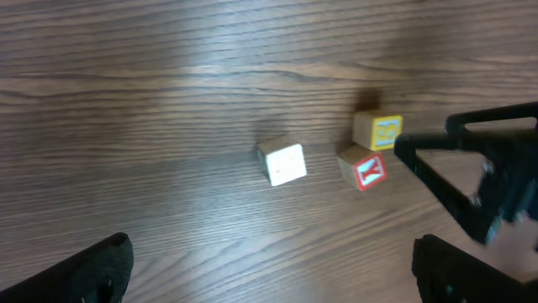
### distance camera the small wooden block seen at 361,164
Measure in inches.
Roughly 9.6 inches from the viewpoint.

### To pick up the small wooden block seen at 361,164, how wide is it across? Measure in inches.
I'd say 1.7 inches.

